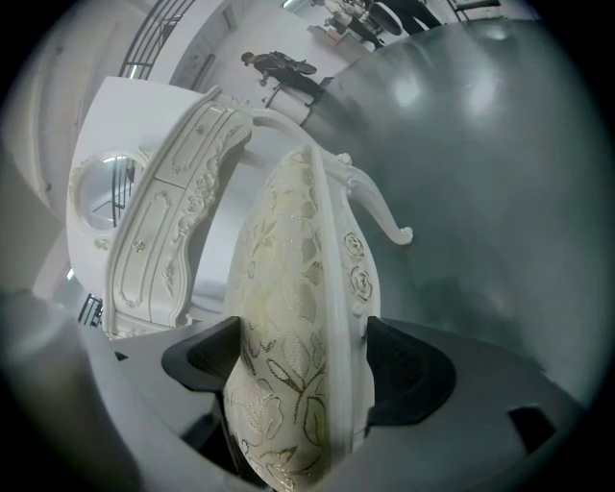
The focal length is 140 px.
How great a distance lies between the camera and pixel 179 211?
329 millimetres

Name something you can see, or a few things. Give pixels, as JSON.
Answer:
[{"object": "seat", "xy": [288, 289]}]

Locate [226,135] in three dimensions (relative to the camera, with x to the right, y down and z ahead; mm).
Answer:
(-279, -378, 392)

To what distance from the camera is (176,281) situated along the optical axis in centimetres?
30.2

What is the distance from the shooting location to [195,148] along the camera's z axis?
0.348 meters

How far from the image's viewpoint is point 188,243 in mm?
349

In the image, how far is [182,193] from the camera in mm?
336

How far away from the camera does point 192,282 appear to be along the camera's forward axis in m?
0.352

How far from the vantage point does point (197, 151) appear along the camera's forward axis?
35.3cm

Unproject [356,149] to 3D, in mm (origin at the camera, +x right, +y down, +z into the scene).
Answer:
(295, -583, 763)

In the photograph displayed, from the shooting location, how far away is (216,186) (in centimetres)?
39.6
